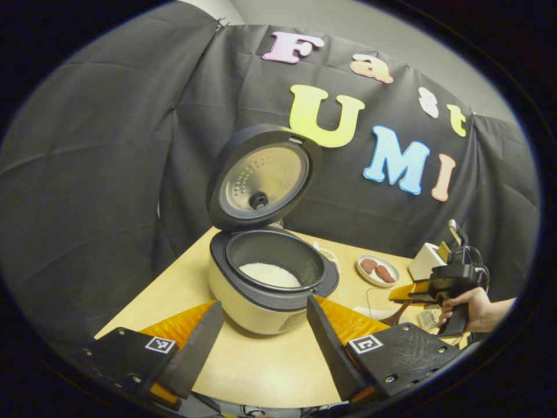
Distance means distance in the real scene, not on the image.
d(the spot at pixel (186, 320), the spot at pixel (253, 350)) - 0.30 m
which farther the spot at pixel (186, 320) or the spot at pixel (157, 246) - the spot at pixel (157, 246)
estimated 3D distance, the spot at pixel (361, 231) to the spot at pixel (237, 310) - 0.84 m
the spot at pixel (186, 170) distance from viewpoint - 0.83 m
